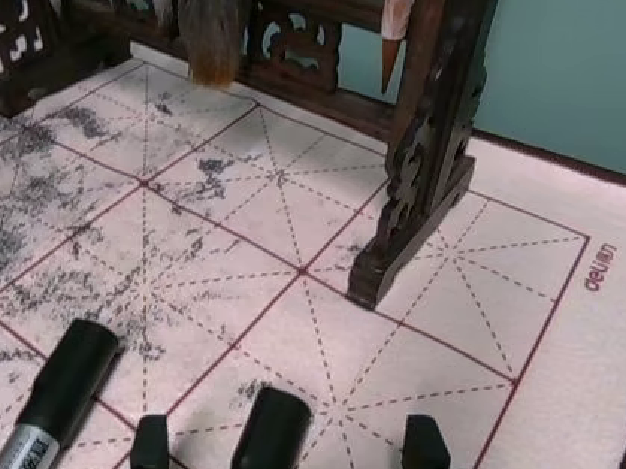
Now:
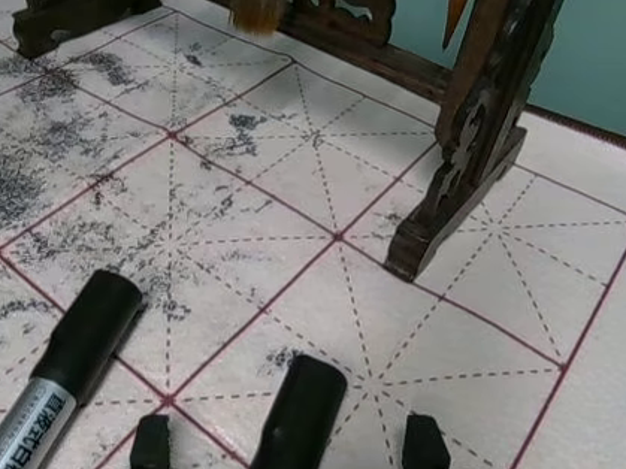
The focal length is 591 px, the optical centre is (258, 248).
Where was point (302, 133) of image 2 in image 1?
[267, 173]
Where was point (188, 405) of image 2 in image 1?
hidden
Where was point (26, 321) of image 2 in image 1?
[11, 371]
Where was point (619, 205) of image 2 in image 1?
[566, 223]
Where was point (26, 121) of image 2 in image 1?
[6, 178]
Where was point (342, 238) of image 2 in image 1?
[307, 272]
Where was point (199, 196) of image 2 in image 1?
[171, 240]
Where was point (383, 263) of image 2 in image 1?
[345, 294]
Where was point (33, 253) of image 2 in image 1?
[17, 305]
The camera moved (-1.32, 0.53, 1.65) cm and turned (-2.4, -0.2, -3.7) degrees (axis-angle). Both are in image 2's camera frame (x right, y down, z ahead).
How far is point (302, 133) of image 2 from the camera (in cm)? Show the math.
Same point in image 1: (267, 173)
Lens distortion: small
Corrected for the turn = (267, 173) rotated by (2.4, 0.2, 3.7) degrees = (275, 149)
Shift in x = 275 - 302 = -27 px
Pixels from centre = 275 - 258 = 17 px
Depth = (focal length · move right - pixels from centre · move ahead) / shift = (591 · (-1.32) - 17 · 1.65) / (-27) = (-780.12 - 28.05) / (-27) = -808.17 / (-27) = 29.9 cm
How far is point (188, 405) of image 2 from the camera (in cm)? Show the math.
Same point in image 1: hidden, so can't triangulate
Estimated depth ≈ 19.7 cm
